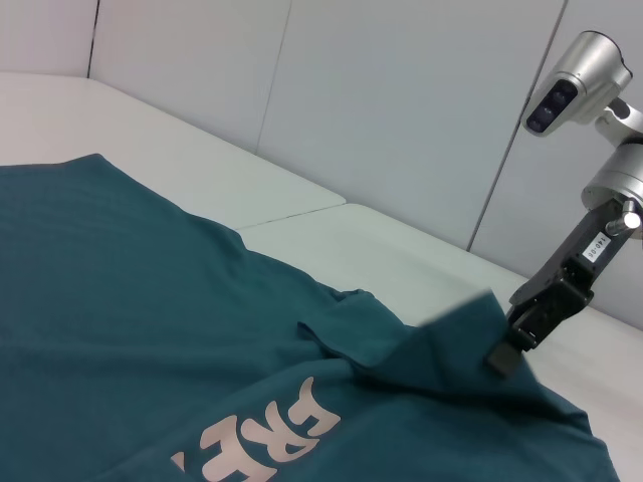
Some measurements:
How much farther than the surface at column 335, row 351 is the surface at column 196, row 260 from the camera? 101 mm.
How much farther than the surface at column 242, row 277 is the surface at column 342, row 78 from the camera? 347 mm.
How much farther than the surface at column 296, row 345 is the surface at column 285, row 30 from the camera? 475 mm.
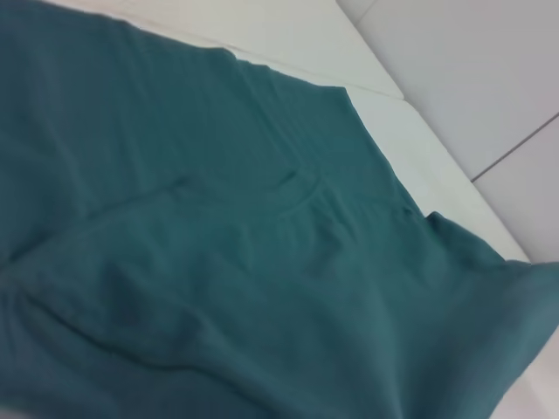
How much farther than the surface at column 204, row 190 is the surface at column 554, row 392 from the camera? 204 mm.
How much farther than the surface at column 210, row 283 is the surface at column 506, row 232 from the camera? 529 mm.
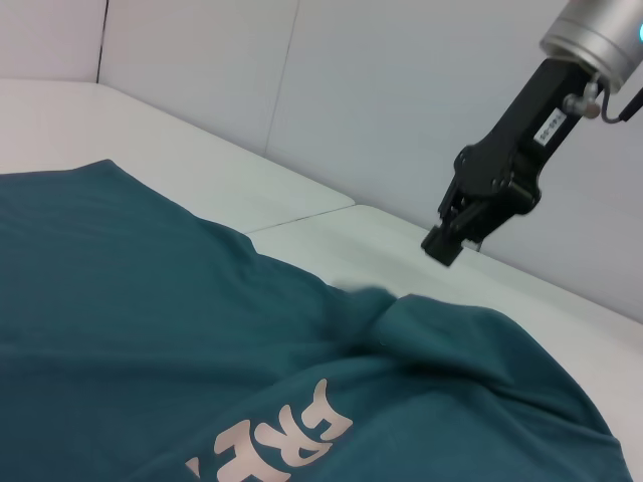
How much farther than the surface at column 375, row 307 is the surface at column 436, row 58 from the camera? 300 mm.
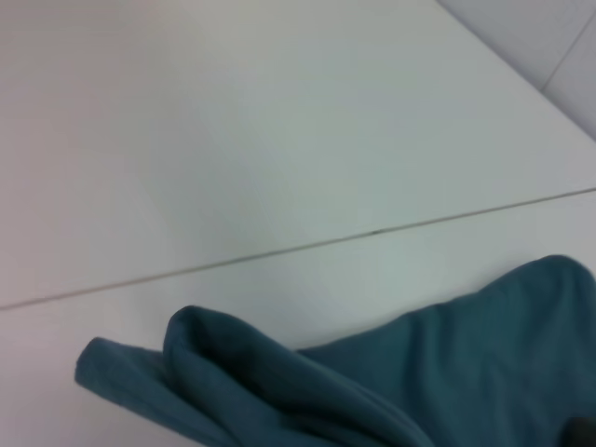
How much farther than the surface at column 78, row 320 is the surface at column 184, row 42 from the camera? 279 mm.
